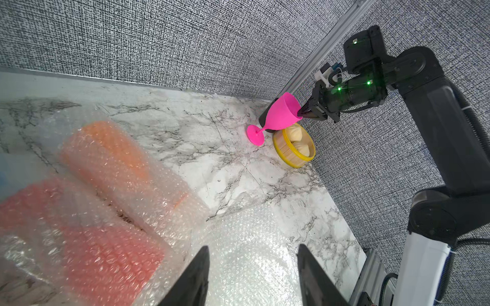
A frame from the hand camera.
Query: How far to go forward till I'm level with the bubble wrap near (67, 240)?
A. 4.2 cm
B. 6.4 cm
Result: B.
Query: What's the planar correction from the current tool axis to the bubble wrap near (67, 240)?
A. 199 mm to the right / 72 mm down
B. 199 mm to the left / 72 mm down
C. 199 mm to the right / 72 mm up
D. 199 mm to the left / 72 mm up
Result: B.
